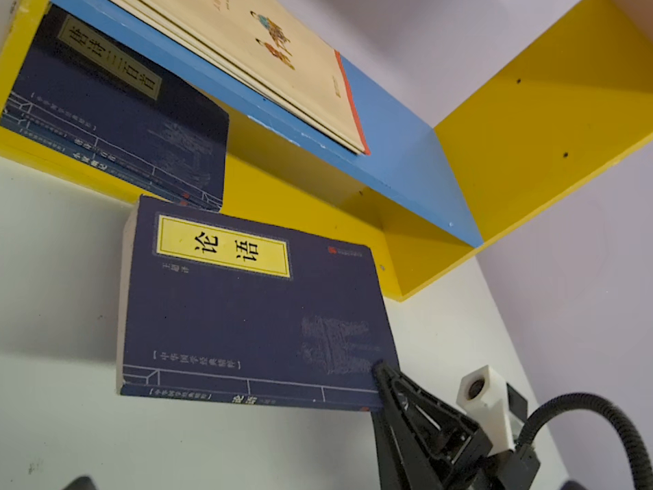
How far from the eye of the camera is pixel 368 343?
12.94 inches

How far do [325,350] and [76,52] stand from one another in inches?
12.56

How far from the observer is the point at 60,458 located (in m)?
0.278

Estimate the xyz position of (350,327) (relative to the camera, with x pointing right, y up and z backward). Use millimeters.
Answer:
(17, -55, -326)

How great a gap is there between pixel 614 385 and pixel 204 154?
2.474 feet

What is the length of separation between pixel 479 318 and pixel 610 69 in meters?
0.453

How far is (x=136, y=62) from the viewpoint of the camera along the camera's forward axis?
439 millimetres

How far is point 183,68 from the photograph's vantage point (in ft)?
1.022

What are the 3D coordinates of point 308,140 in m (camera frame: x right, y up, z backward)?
(-0.015, 0.081, -0.382)

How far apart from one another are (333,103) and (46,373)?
303mm

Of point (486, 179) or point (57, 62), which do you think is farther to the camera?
point (486, 179)

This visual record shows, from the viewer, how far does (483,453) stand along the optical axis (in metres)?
0.306

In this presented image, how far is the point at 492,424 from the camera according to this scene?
0.349 meters

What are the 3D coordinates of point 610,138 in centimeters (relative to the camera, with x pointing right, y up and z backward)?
(29.8, 10.4, -47.9)

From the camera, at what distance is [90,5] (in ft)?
0.876

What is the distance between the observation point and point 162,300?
0.259 meters

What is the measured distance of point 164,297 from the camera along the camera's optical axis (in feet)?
0.853

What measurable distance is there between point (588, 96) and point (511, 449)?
0.388 m

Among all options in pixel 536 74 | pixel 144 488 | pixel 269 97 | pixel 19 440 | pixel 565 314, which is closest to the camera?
pixel 19 440

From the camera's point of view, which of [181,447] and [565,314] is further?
[565,314]

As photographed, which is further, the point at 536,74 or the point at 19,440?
the point at 536,74

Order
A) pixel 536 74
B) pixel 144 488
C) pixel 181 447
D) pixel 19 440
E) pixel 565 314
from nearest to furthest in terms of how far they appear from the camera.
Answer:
pixel 19 440 → pixel 144 488 → pixel 181 447 → pixel 536 74 → pixel 565 314

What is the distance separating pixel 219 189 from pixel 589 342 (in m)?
0.711
